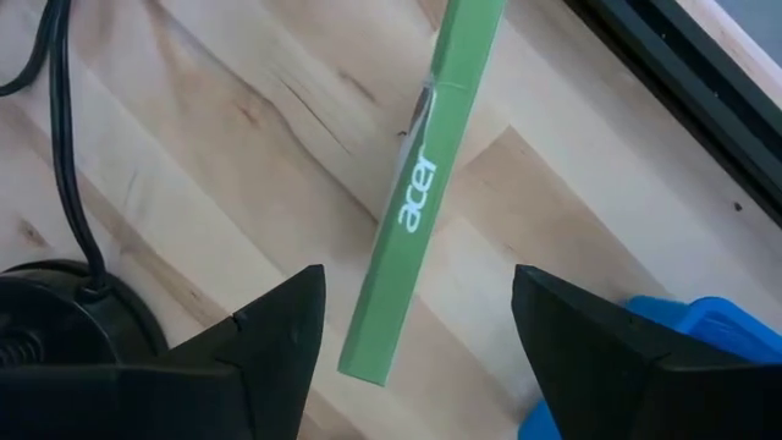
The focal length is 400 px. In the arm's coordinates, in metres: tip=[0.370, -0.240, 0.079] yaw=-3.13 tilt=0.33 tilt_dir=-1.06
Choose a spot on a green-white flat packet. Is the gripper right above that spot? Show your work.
Green-white flat packet: at (422, 197)
Going straight down, the gripper lands at: (441, 243)
Error right in the image ≈ -0.002 m
Error up in the image ≈ 0.024 m
Image right, in the arm's axes = (cos(yaw), sin(yaw)) = (cos(-3.13), sin(-3.13)) = (-1.000, -0.012)
Image up, in the arm's axes = (-sin(yaw), cos(yaw)) = (0.012, -1.000)
Move = error right * image right + error up * image up = -0.002 * (-1.000, -0.012) + 0.024 * (0.012, -1.000) = (0.002, -0.024) m
Target = tip + move = (0.370, -0.240) + (0.002, -0.024) = (0.372, -0.264) m
Length of the move = sqrt(0.002^2 + (-0.024)^2) = 0.024 m
Lined up (within 0.02 m)? 0.024 >= 0.02, so no
